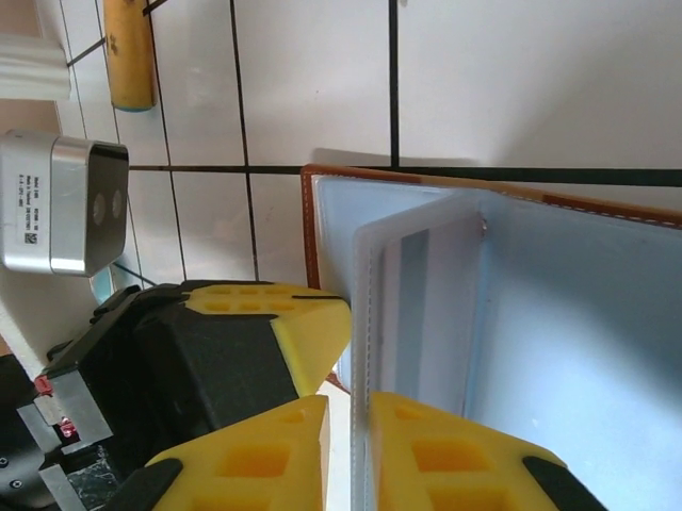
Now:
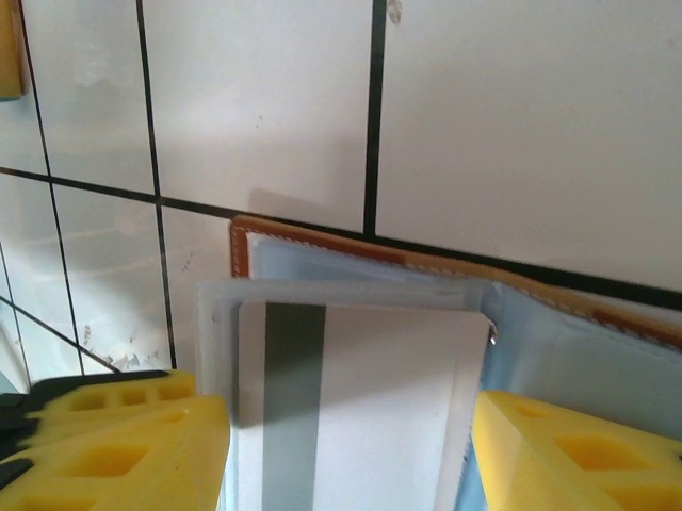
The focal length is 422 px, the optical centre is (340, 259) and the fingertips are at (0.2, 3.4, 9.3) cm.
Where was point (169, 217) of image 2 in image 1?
[255, 181]
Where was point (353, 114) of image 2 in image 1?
[378, 76]
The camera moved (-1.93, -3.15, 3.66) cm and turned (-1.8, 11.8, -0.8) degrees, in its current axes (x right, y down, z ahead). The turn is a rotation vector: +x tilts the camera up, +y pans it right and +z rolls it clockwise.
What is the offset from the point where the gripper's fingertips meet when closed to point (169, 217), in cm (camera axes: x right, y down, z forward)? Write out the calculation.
Match in image 1: (255, 181)
Lens distortion: small
Without the rotation = (255, 181) rotated by (1.8, -11.8, 0.8) degrees = (160, 160)
Shift in y = 160 - 217 = -57 px
Pixels from centre = 160 - 259 = -99 px
Depth = (focal length * move down - pixels from centre * move ahead) / shift = (422 * (-3.15) - (-99) * 3.66) / (-57) = (-1329.3 - (-362.34)) / (-57) = -966.96 / (-57) = 17.0 cm
Right of the camera = (x - centre x) * depth / focal length = (169 - 340) * 17.0 / 422 = -6.9 cm
Down from the camera = (y - centre y) * depth / focal length = (217 - 259) * 17.0 / 422 = -1.7 cm
Offset = (right, down, depth) - fingertips = (-6.9, -1.7, 17.0) - (0.2, 3.4, 9.3) = (-7.1, -5.1, 7.7) cm
Would the fingertips close on that exact spot? no
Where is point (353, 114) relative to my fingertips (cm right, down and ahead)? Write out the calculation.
Match in image 1: (378, 76)
Lens distortion: small
Without the rotation = (378, 76) rotated by (1.8, -11.8, 0.8) degrees = (293, 60)
Shift in x = 293 - 353 = -60 px
Pixels from centre = 293 - 340 = -47 px
Depth = (focal length * move right - pixels from centre * move ahead) / shift = (422 * (-1.93) - (-47) * 3.66) / (-60) = (-814.46 - (-172.02)) / (-60) = -642.44 / (-60) = 10.7 cm
Right of the camera = (x - centre x) * depth / focal length = (353 - 340) * 10.7 / 422 = 0.3 cm
Down from the camera = (y - centre y) * depth / focal length = (114 - 259) * 10.7 / 422 = -3.7 cm
Offset = (right, down, depth) - fingertips = (0.3, -3.7, 10.7) - (0.2, 3.4, 9.3) = (0.1, -7.1, 1.4) cm
Would the fingertips close on that exact spot? no
